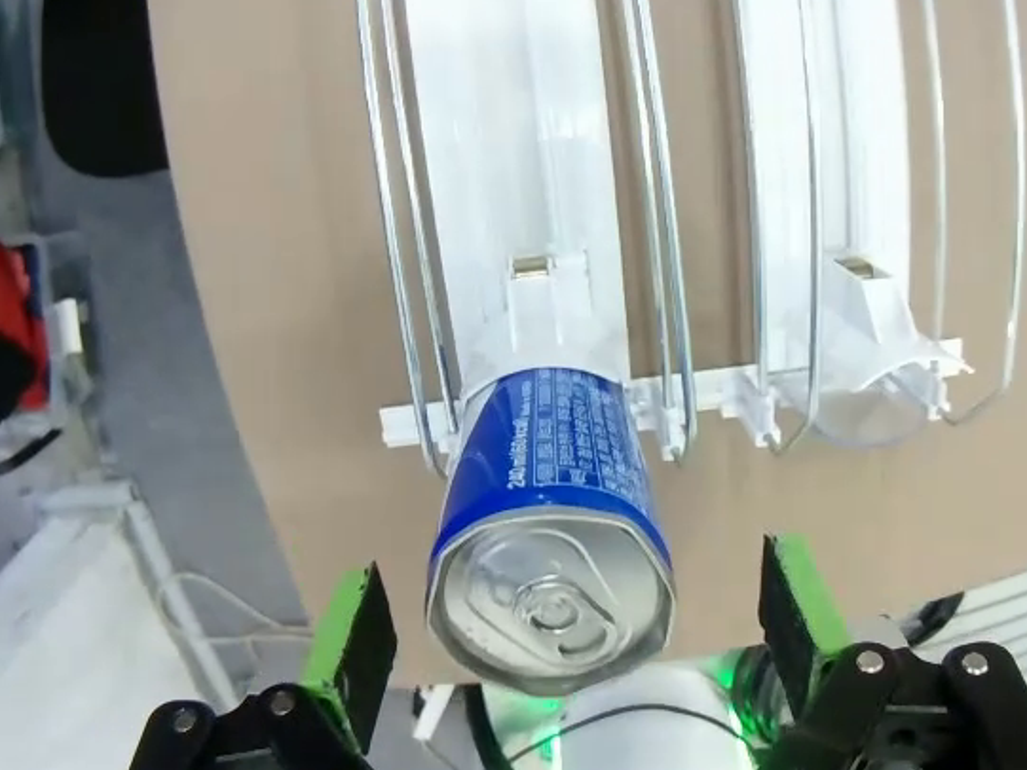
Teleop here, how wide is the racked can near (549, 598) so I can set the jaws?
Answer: About 4.4 cm.
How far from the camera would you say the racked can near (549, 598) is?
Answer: Approximately 13.3 cm.
